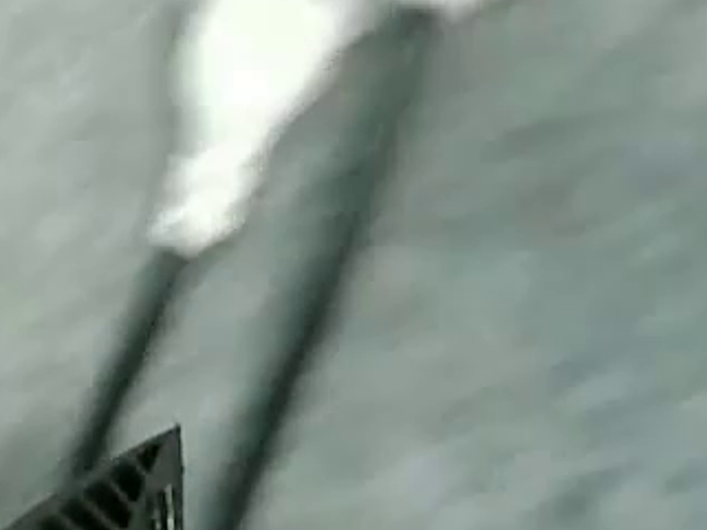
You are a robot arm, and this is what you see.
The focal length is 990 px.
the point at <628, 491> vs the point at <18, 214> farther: The point at <18, 214>.
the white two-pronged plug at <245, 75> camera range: 150 mm.
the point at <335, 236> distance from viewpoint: 146 mm.
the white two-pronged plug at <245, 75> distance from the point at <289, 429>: 53 mm.
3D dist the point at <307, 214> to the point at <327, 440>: 33 mm.
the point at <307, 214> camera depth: 147 mm.
